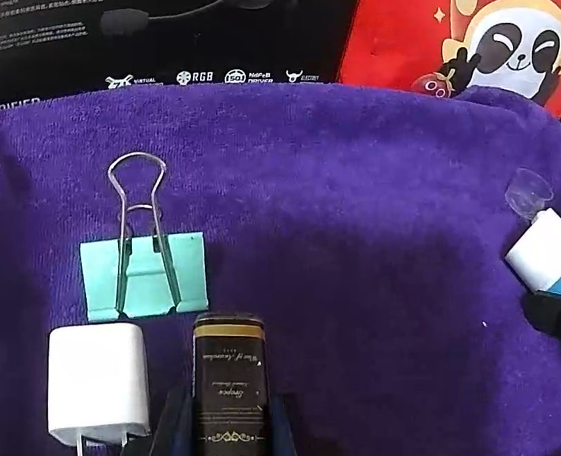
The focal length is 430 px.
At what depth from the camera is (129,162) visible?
171mm

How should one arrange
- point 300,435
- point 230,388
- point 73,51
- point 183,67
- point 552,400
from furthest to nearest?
point 183,67 > point 73,51 > point 552,400 > point 230,388 > point 300,435

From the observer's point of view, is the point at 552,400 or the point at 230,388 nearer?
the point at 230,388

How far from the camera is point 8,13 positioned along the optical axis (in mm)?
150

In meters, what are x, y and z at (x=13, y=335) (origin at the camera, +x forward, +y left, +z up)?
(0.109, 0.081, -0.031)

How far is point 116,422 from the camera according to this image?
0.089 m

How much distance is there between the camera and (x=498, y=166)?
0.242 m

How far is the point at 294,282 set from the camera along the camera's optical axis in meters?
0.158

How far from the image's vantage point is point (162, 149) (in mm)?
176

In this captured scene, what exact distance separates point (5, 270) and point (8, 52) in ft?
0.386

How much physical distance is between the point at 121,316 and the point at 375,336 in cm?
9.0

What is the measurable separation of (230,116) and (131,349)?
117 millimetres

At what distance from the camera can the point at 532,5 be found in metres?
0.214

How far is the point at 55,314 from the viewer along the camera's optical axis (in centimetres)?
12.7

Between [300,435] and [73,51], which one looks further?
[73,51]

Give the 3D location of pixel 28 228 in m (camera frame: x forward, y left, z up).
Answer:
(0.138, 0.092, 0.003)

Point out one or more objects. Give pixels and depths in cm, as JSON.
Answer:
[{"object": "towel", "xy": [307, 205], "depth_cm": 18.7}]

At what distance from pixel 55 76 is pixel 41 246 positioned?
9.9cm
